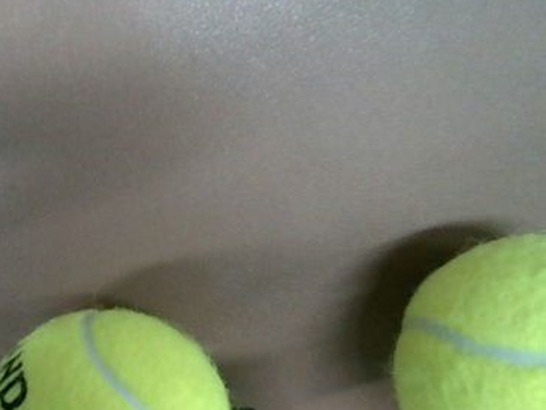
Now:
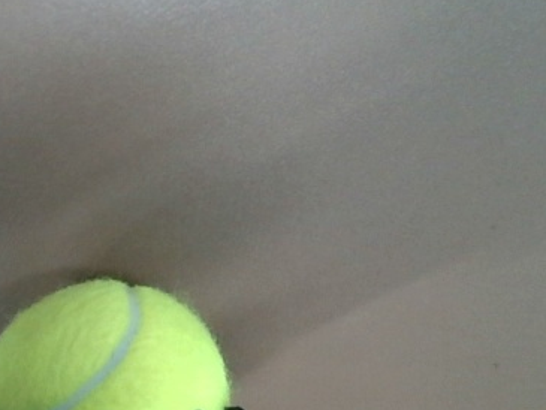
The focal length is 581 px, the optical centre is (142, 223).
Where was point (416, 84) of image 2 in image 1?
out of view
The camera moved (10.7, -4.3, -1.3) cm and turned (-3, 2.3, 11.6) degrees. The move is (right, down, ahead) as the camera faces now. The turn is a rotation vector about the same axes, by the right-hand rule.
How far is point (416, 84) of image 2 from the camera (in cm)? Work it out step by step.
Match in image 1: out of view, so can't triangulate
Estimated depth ≈ 16.7 cm
